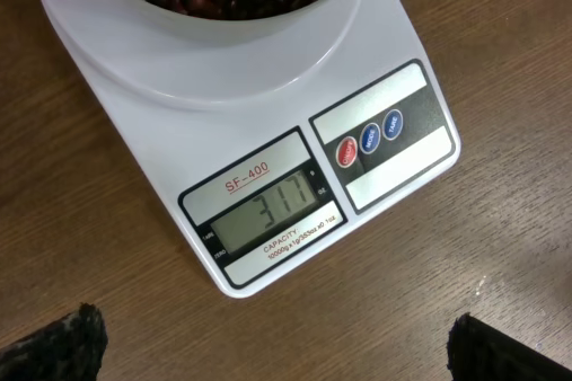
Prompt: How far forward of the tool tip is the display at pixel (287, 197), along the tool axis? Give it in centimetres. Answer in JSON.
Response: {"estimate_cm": 9.3}

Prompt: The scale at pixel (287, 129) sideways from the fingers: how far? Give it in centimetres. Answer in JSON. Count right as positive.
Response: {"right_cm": 0.2}

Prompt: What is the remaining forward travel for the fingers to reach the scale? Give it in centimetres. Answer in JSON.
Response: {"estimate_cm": 10.4}

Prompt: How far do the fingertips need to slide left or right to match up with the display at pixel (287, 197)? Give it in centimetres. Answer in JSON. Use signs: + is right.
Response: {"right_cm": 0.2}

